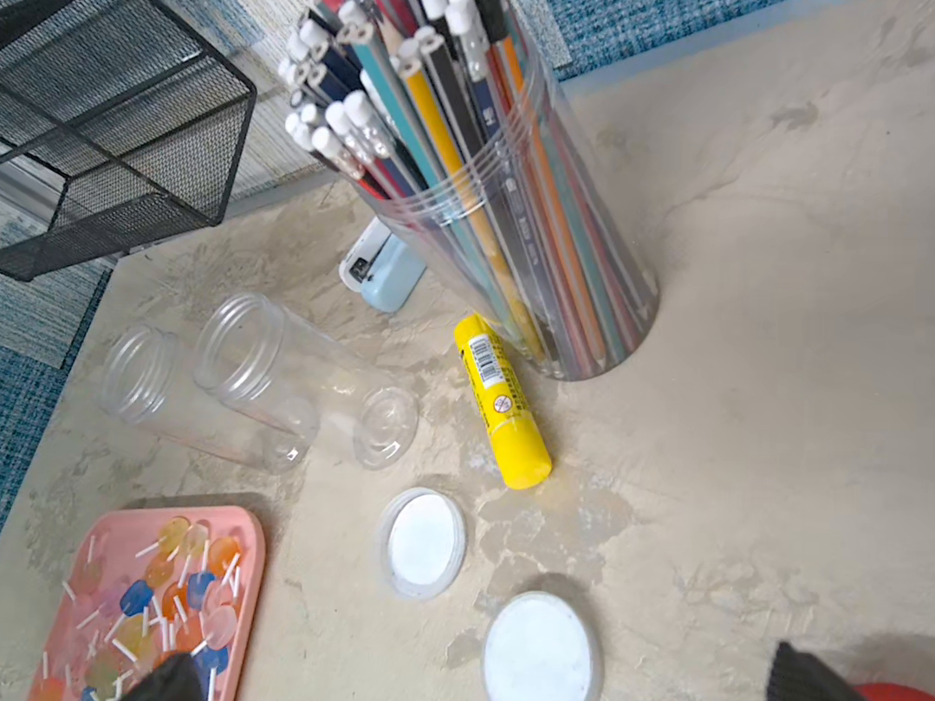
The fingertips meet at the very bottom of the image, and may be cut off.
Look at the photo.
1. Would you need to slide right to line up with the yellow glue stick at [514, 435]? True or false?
true
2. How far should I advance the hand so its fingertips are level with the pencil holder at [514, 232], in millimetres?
approx. 161 millimetres
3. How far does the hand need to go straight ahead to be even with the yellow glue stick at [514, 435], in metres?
approx. 0.187 metres
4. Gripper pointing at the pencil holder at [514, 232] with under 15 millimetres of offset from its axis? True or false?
false
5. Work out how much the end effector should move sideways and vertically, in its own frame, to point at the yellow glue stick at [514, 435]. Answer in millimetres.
right: 10 millimetres, down: 75 millimetres
